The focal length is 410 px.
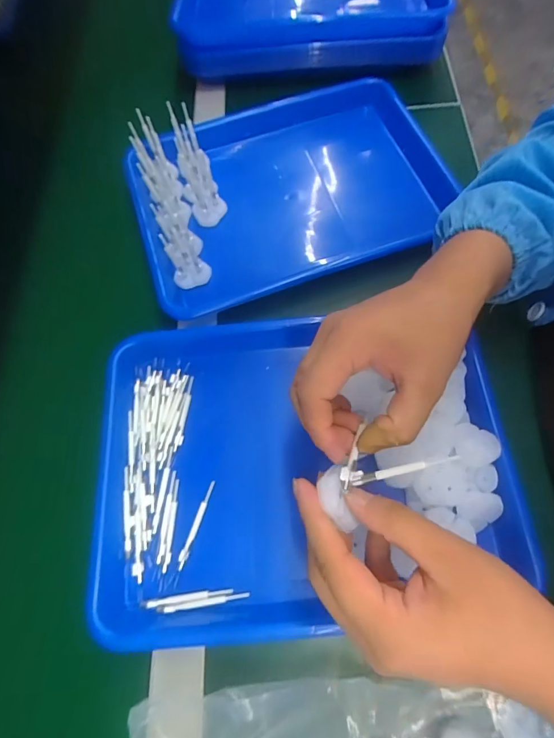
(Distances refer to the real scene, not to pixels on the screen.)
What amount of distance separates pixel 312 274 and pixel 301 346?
7.2 cm

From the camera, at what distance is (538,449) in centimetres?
36.9

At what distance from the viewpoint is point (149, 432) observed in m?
0.366

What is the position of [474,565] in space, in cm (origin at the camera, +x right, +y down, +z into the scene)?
(10.1, 10.0, 21.1)

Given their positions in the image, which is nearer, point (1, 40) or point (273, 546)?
point (273, 546)

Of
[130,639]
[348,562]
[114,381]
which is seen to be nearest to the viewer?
[348,562]

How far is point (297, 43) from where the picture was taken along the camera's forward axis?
1.584 feet

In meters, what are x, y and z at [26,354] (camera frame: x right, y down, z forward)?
(-0.468, -0.029, 0.764)

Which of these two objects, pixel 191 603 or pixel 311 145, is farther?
pixel 311 145

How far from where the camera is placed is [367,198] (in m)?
0.453

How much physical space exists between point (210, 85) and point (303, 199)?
0.769 feet

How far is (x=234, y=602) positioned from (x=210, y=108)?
0.603 metres

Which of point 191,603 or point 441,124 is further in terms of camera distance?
point 441,124

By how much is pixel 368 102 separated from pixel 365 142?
0.192 feet

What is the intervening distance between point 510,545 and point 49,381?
793 millimetres

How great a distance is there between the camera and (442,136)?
53.2 centimetres

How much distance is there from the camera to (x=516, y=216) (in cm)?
27.8

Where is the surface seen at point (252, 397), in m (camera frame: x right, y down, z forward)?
(-0.024, 0.026, 0.388)

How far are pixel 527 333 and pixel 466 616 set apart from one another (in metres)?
0.277

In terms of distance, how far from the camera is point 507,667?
0.195 m

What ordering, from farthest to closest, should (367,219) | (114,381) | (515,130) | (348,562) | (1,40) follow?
(515,130), (1,40), (367,219), (114,381), (348,562)

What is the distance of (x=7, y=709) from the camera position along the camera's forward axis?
57.0 cm

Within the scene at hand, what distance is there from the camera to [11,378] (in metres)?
0.756
